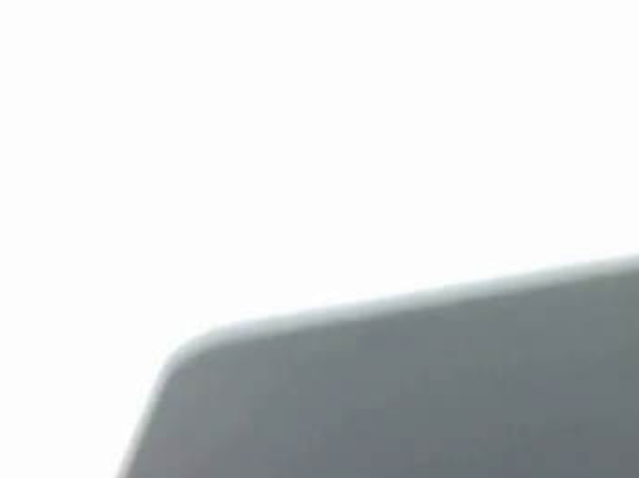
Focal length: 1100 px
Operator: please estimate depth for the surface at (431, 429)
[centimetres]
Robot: 51.5 centimetres.
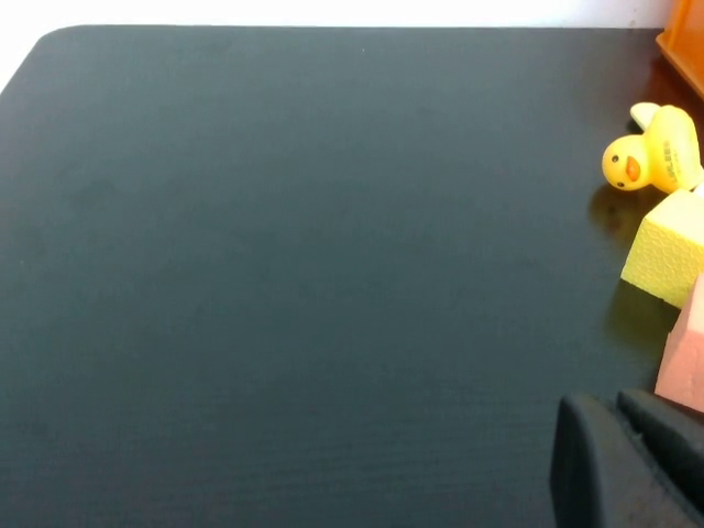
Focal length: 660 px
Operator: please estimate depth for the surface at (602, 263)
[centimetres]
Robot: 32.4 centimetres.
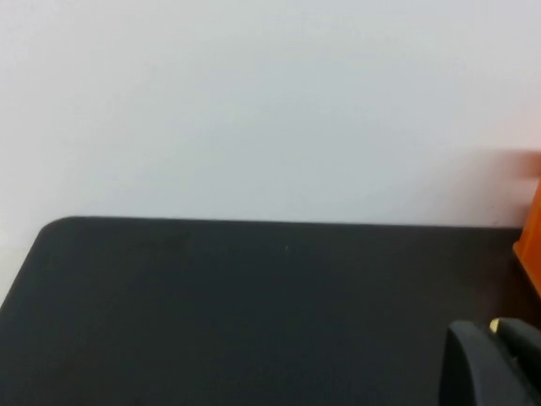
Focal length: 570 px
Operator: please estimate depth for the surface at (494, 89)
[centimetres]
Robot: 54.4 centimetres.
